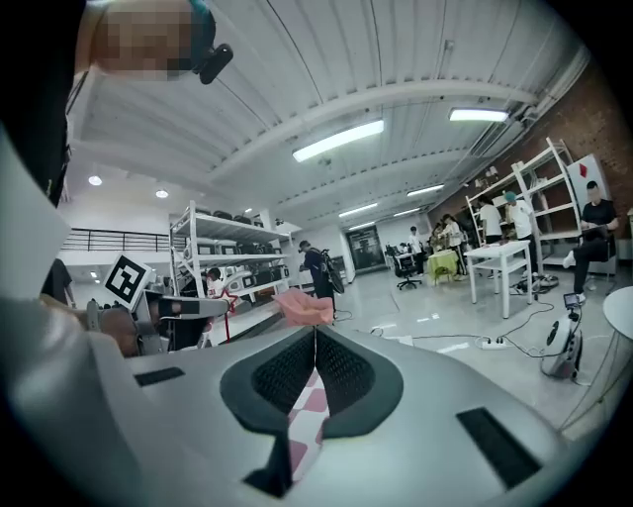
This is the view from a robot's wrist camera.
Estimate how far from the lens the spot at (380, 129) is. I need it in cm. I'd say 140 centimetres.
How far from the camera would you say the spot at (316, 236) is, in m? Maybe 5.51 metres.
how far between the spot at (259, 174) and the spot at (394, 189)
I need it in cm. Roughly 392 centimetres in a straight line.
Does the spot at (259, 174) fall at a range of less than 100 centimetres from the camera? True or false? False
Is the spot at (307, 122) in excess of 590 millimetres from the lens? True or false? True
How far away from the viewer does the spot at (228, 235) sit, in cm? Looks like 205 centimetres.
